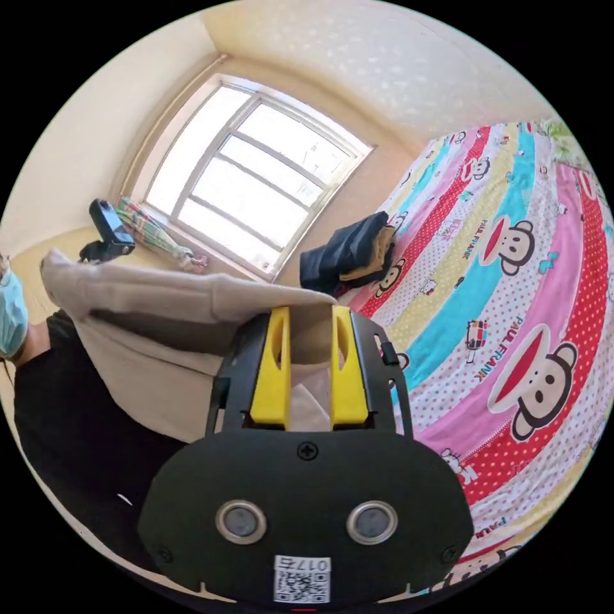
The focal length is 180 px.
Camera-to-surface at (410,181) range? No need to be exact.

0.9 m from the camera.

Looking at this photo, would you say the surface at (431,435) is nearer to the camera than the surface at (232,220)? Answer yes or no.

yes

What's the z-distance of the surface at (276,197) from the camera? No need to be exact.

It's about 1.6 m away.

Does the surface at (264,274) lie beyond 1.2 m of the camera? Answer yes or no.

yes

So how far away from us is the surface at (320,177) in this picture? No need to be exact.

Approximately 1.6 m.

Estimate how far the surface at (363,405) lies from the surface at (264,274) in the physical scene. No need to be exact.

Just about 2.0 m.

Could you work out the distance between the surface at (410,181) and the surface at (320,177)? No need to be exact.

roughly 1.0 m

